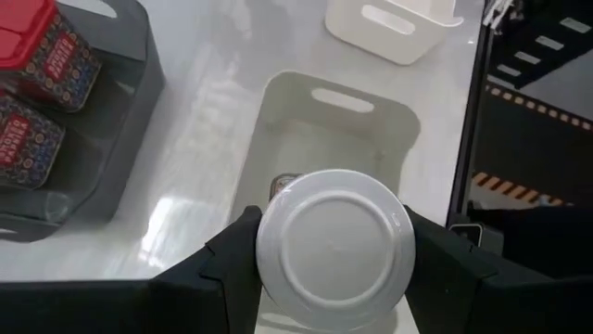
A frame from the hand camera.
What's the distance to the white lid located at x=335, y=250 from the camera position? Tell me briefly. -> Close to 0.079 m.
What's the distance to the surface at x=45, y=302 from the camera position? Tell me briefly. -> Close to 0.036 m.
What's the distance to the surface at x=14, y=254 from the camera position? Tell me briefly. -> Close to 0.237 m.
